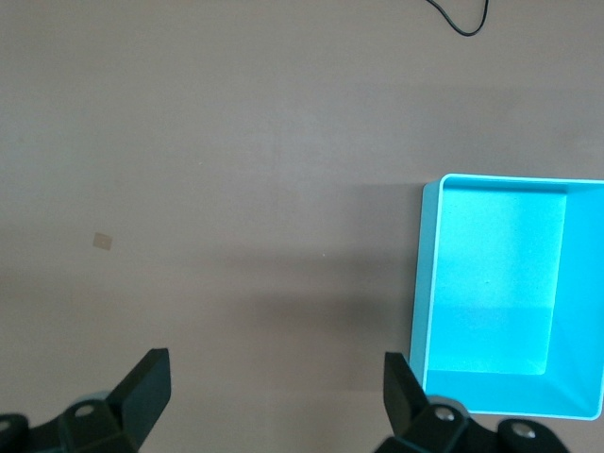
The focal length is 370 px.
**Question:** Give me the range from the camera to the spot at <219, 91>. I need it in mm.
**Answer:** 553mm.

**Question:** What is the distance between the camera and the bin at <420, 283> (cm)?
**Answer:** 54.4cm.

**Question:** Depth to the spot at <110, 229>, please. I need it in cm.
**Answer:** 57.7cm.

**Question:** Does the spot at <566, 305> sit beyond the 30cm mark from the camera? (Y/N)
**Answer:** Y.

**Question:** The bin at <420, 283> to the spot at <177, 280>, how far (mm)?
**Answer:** 377mm.

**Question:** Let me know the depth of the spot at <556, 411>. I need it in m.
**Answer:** 0.494m.

